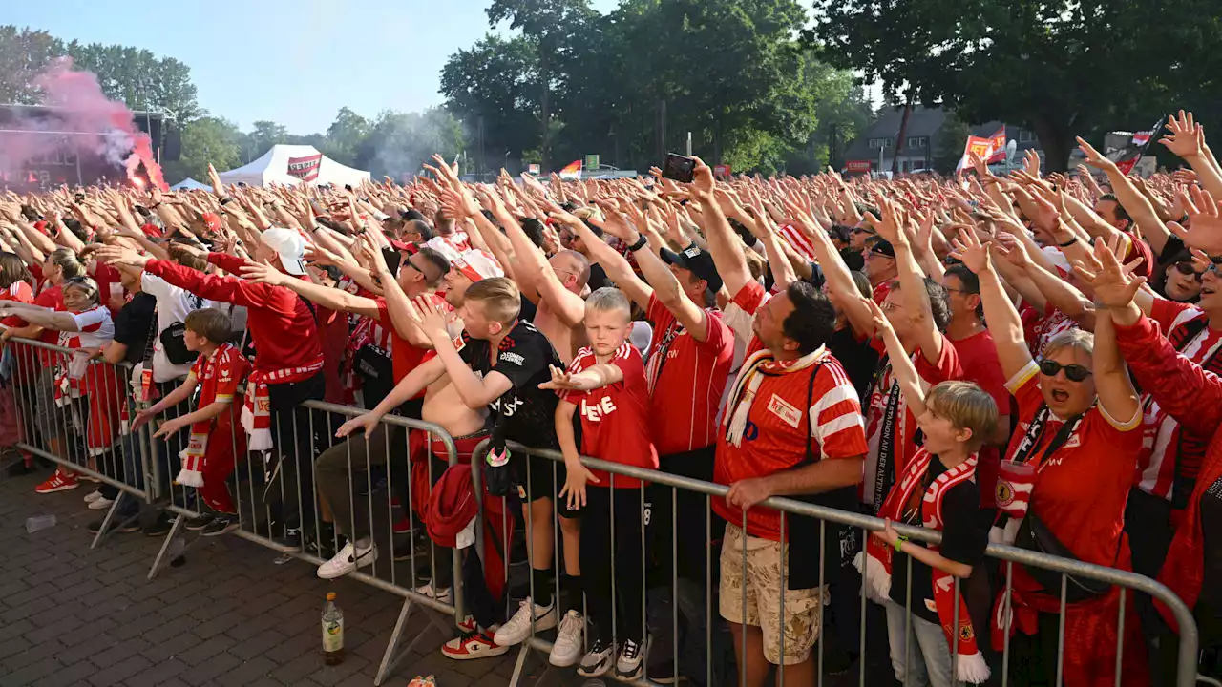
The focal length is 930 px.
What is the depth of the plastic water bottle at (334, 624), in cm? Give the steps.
Edges: (331, 591), (334, 664)
Real size ~ 39.2 cm
Size in pixels = sqrt((334 - 331)**2 + (664 - 591)**2) = 73 px
Depth = focal length * real size / size in pixels = 930 * 39.2 / 73 = 499.4 cm
